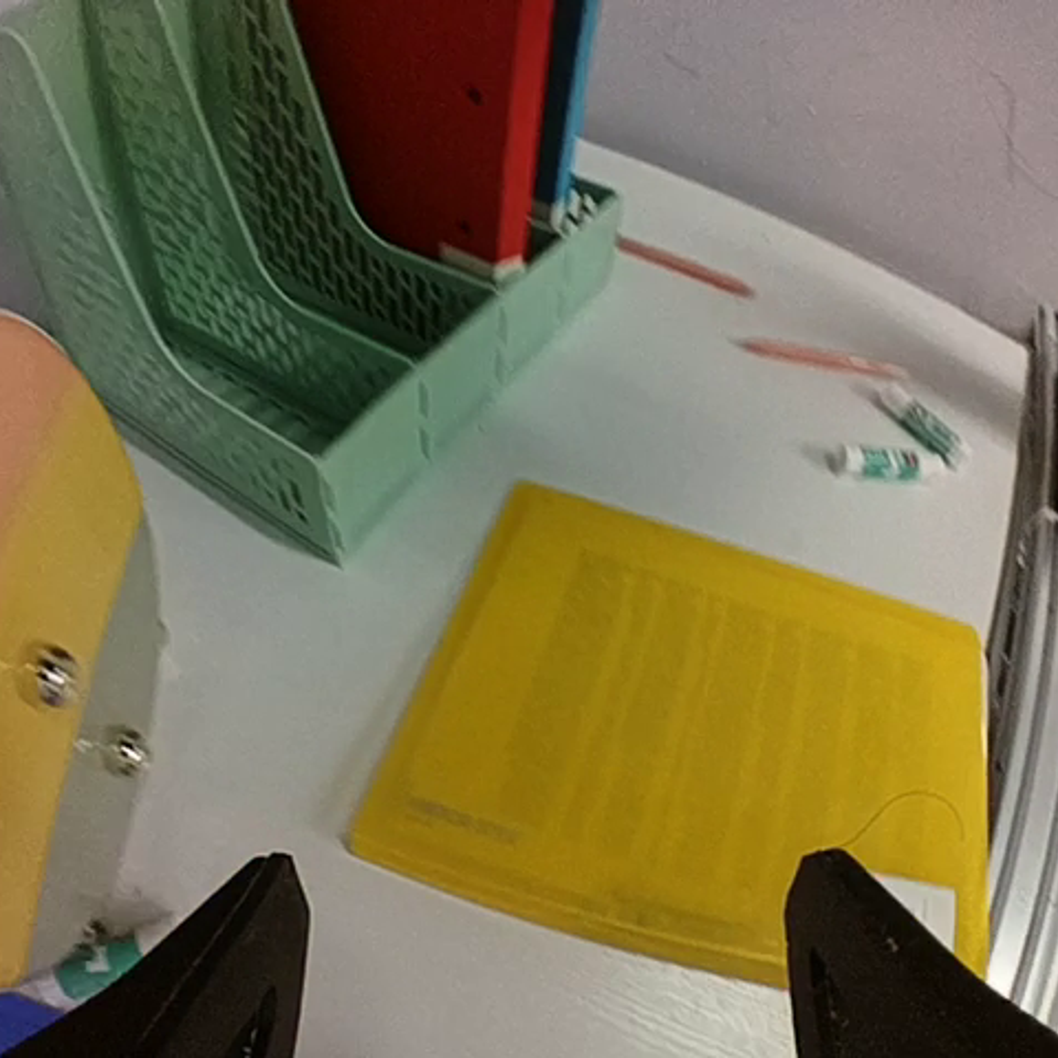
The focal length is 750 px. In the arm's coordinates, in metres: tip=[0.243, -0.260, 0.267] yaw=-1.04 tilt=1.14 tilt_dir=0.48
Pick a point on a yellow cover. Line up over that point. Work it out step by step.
Yellow cover: at (657, 710)
Spot straight below the gripper: (493, 996)
Error right in the image: about 0.081 m
Error up in the image: about 0.144 m
Image right, in the arm's axes = (cos(yaw), sin(yaw)) = (cos(-1.04), sin(-1.04)) = (0.506, -0.862)
Image up, in the arm's axes = (-sin(yaw), cos(yaw)) = (0.862, 0.506)
Move = error right * image right + error up * image up = 0.081 * (0.506, -0.862) + 0.144 * (0.862, 0.506) = (0.165, 0.003) m
New position = tip + move = (0.243, -0.260) + (0.165, 0.003) = (0.408, -0.257) m
Length of the move = sqrt(0.165^2 + 0.003^2) = 0.165 m
Lined up before moving (within 0.02 m)? 0.165 >= 0.02, so no
